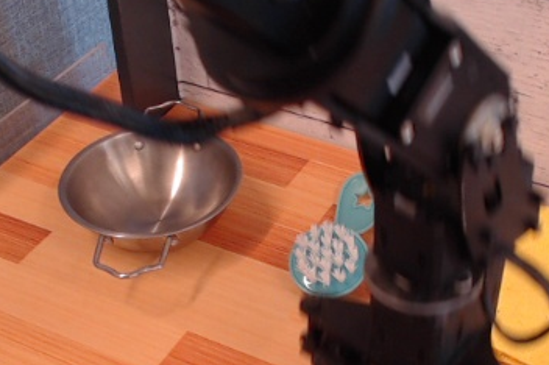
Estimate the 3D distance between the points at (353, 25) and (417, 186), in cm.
10.8
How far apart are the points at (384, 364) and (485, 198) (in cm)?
9.2
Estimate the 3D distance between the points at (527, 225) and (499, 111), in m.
0.06
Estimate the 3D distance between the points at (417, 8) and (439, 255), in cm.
9.0
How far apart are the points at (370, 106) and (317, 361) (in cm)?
15.9
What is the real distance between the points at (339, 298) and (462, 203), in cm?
11.0
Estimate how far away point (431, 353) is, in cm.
32.4
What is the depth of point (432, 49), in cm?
22.9
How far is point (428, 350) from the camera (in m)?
0.32
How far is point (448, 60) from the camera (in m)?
0.23
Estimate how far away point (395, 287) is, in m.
0.31
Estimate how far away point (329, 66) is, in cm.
19.0
